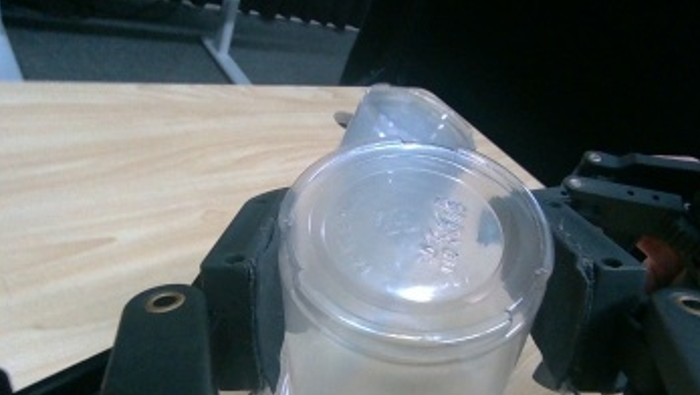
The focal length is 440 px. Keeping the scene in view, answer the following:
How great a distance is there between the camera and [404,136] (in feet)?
0.522

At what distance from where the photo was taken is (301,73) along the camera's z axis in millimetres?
2088

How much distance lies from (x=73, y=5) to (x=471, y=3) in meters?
1.510

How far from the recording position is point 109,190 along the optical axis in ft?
1.085

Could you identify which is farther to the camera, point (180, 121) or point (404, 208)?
point (180, 121)

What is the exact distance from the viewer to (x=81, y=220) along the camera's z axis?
11.84 inches

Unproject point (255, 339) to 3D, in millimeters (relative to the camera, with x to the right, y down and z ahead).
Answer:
(-17, 25, 77)

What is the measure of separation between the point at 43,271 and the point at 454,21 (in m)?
1.379

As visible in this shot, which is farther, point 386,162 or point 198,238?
point 198,238

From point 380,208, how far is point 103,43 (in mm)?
1854

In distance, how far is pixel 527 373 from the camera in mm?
345

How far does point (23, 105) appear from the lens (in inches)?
14.28

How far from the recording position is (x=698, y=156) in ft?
3.125

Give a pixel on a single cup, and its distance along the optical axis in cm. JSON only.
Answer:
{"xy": [408, 301], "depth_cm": 7.7}

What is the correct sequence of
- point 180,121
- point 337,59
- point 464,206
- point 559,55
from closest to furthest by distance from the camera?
point 464,206 → point 180,121 → point 559,55 → point 337,59

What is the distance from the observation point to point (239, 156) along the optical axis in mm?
422

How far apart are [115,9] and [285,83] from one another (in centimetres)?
75.1

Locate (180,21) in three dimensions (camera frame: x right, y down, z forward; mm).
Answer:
(-759, -792, 2003)
